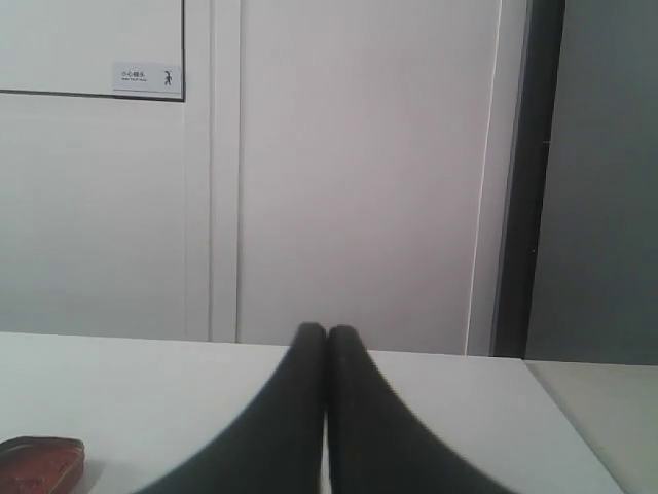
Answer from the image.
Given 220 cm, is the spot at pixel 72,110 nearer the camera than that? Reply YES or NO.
YES
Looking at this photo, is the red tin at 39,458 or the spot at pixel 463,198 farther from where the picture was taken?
The spot at pixel 463,198 is further away.
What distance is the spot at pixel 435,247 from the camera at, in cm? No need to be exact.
That's 107 cm.
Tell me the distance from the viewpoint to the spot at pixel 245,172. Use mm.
It's roughly 1073 mm from the lens.
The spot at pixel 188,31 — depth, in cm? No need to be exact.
About 105 cm from the camera.
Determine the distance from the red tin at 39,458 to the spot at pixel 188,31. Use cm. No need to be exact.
My estimate is 84 cm.
